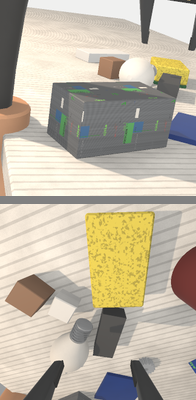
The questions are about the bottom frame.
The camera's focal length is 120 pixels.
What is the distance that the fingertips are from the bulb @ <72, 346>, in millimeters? About 50 mm
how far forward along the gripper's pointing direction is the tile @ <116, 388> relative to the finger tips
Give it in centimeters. About 7.4 cm
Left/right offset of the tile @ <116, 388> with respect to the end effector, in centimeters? 3.3 cm right
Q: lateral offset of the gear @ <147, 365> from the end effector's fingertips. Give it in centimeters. 8.9 cm right
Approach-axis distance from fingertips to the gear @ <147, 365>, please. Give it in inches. About 2.5 in
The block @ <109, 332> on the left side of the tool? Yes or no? No
